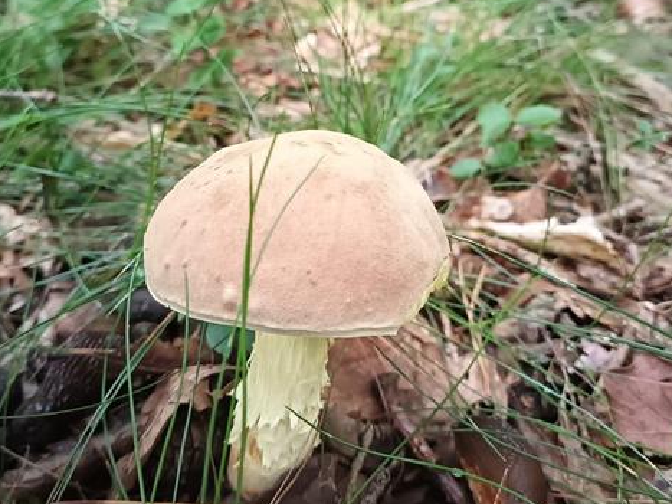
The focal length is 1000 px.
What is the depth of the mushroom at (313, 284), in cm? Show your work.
Endpoints: (433, 205), (227, 477)
True size: about 7.9 cm
Size in pixels = sqrt((433 - 227)^2 + (477 - 205)^2) = 341 px
Depth = focal length * true size / size in pixels = 1000 * 7.9 / 341 = 23.2 cm
